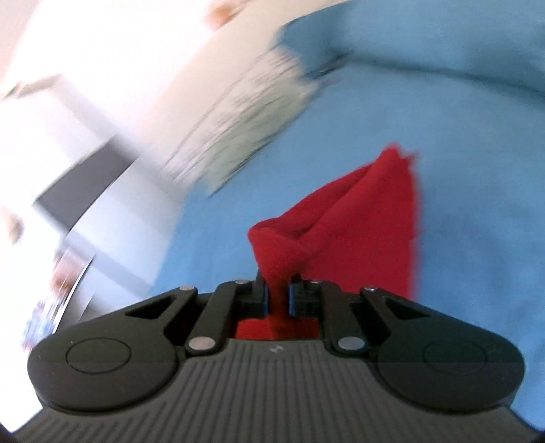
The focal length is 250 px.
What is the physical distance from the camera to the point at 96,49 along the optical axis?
101.7cm

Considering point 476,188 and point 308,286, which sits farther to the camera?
point 476,188

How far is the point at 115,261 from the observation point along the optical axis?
98.2 cm

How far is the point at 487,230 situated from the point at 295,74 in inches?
46.80

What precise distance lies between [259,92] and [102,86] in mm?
1056

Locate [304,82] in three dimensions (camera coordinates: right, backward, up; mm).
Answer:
(110, -893, 540)

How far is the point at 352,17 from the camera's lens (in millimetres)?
587

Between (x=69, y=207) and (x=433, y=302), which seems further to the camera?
(x=69, y=207)

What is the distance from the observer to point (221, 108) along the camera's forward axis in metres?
1.25

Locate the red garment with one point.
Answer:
(368, 222)

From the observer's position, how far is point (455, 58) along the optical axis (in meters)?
0.30

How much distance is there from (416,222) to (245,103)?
3.857 ft

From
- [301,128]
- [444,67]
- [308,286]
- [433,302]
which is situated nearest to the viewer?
[308,286]

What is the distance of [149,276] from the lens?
108.9 centimetres

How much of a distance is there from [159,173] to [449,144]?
5.320ft

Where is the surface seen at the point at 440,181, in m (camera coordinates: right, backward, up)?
(0.214, -0.276, 0.049)

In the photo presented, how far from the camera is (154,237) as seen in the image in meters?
1.28

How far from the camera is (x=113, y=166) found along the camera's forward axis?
4.292 feet
